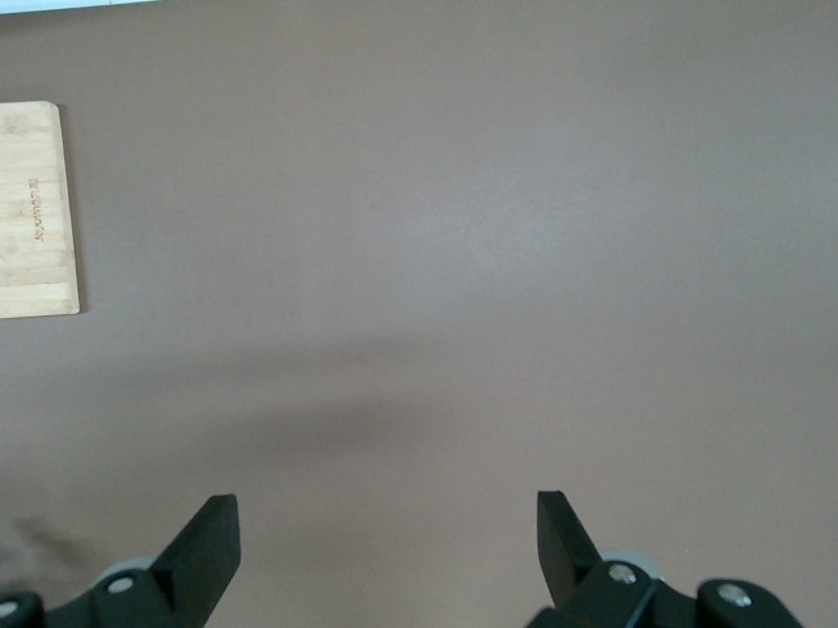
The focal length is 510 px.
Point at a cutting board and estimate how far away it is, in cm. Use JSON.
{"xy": [39, 287], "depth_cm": 57.4}
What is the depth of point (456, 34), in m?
0.567
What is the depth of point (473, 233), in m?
0.582
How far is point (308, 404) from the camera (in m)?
0.596
